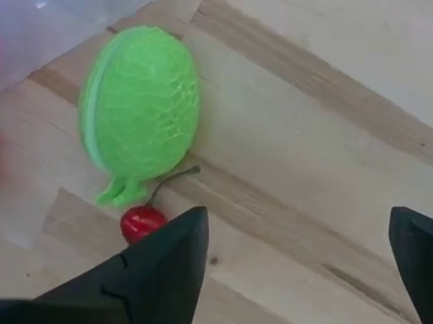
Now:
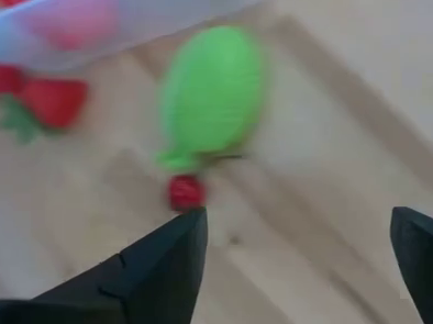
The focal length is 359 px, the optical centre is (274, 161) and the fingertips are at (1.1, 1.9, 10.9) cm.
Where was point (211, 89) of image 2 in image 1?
[140, 107]
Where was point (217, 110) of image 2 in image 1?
[153, 130]
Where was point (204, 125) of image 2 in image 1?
[144, 151]
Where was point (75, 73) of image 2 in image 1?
out of view
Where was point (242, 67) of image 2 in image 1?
[174, 71]
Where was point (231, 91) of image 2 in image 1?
[164, 104]
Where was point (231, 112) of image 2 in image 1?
[173, 127]
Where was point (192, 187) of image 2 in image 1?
[150, 219]
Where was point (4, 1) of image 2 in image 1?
out of view
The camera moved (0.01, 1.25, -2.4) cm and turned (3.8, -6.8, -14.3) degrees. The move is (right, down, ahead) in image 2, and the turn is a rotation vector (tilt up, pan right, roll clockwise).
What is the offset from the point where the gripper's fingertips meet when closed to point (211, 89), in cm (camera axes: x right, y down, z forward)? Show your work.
Same point in image 1: (140, 107)
Lens distortion: small
Without the rotation = (140, 107) rotated by (-3.8, 6.8, 14.3) degrees = (201, 108)
Shift in y = 108 − 89 = 19 px
Pixels from centre = 108 − 161 = -53 px
Depth = (focal length × move down − pixels from centre × move ahead) ÷ shift = (359 × 1.25 − (-53) × (-2.4)) ÷ 19 = (448.75 − 127.2) ÷ 19 = 321.55 ÷ 19 = 16.9 cm
Right of the camera = (x − centre x) × depth ÷ focal length = (211 − 274) × 16.9 ÷ 359 = -3.0 cm
Down from the camera = (y − centre y) × depth ÷ focal length = (89 − 161) × 16.9 ÷ 359 = -3.4 cm
Offset = (right, down, depth) − fingertips = (-3.0, -3.4, 16.9) − (1.1, 1.9, 10.9) = (-4.1, -5.3, 6.0) cm
Between the fingers? no
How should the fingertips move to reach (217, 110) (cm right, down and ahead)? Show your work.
Same point in image 1: (153, 130)
Lens distortion: small
Without the rotation = (153, 130) rotated by (-3.8, 6.8, 14.3) degrees = (207, 132)
Shift in y = 132 − 110 = 22 px
Pixels from centre = 132 − 161 = -29 px
Depth = (focal length × move down − pixels from centre × move ahead) ÷ shift = (359 × 1.25 − (-29) × (-2.4)) ÷ 22 = (448.75 − 69.6) ÷ 22 = 379.15 ÷ 22 = 17.2 cm
Right of the camera = (x − centre x) × depth ÷ focal length = (217 − 274) × 17.2 ÷ 359 = -2.7 cm
Down from the camera = (y − centre y) × depth ÷ focal length = (110 − 161) × 17.2 ÷ 359 = -2.4 cm
Offset = (right, down, depth) − fingertips = (-2.7, -2.4, 17.2) − (1.1, 1.9, 10.9) = (-3.8, -4.3, 6.3) cm
Between the fingers? no
